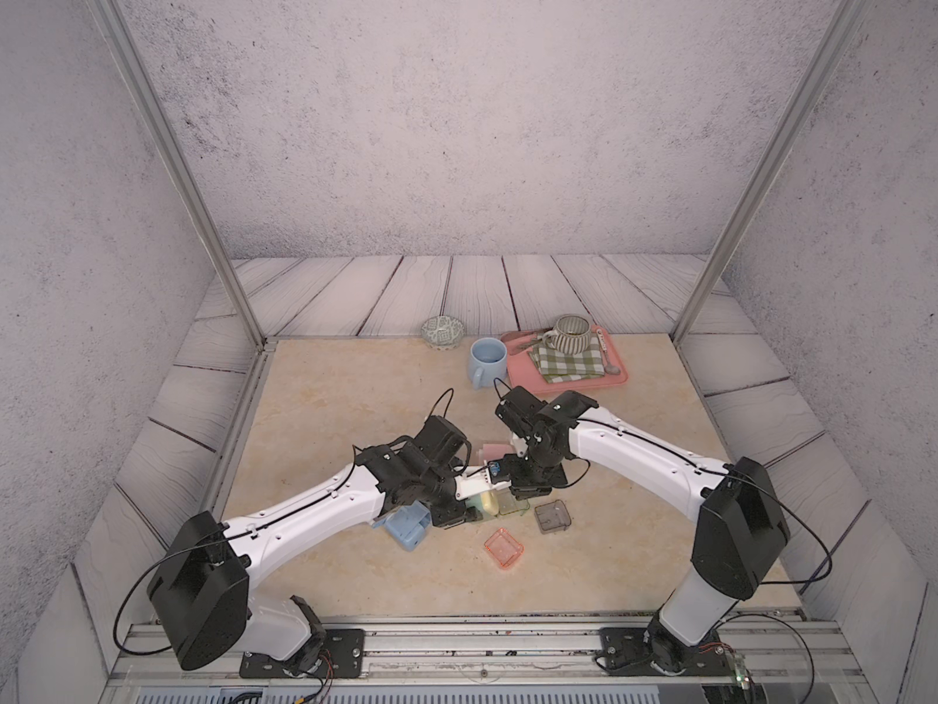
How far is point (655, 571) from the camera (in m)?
0.839
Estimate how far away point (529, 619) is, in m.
0.802
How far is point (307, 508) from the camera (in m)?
0.492
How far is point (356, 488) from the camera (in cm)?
53.4
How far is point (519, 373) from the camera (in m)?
1.145
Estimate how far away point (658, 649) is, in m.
0.660
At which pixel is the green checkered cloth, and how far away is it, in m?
(554, 366), 1.147 m
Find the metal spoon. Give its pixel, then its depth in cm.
(611, 371), 114.4 cm
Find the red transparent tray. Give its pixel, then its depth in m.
(500, 544), 0.870 m
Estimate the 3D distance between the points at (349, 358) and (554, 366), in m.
0.546
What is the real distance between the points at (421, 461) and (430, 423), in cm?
5.5
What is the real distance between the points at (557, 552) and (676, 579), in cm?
21.9
